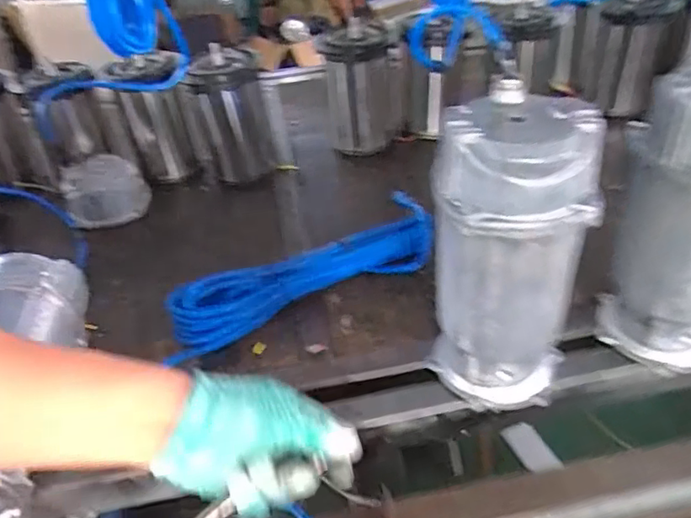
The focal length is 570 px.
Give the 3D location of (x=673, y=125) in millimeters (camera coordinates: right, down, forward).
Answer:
(279, -113, 485)

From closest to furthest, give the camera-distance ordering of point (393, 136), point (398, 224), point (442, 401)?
point (442, 401), point (398, 224), point (393, 136)

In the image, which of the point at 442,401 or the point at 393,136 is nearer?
the point at 442,401

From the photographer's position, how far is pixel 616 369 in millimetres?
622

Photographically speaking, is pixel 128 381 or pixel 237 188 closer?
pixel 128 381

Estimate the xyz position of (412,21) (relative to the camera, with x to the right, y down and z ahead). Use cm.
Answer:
(11.3, -39.8, 95.5)

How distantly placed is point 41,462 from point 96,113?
0.769 metres

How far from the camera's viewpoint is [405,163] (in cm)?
103.0

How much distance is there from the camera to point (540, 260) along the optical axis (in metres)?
0.477

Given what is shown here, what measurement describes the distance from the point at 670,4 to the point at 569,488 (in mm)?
886

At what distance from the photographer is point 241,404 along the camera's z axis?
0.407 meters

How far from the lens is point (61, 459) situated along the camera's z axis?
1.196ft

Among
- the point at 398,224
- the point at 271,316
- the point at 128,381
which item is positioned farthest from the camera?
the point at 398,224

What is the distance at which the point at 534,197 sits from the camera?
17.64 inches

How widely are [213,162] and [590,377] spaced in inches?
29.37

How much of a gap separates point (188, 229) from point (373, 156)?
376 mm

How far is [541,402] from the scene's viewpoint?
59.3 cm

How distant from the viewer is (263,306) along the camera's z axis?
2.330ft

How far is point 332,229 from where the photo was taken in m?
0.952

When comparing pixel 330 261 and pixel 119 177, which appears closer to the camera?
pixel 330 261

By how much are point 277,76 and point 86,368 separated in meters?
1.134

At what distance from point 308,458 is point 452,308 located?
0.698 ft

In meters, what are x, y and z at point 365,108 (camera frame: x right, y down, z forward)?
(0.037, -0.272, 1.034)
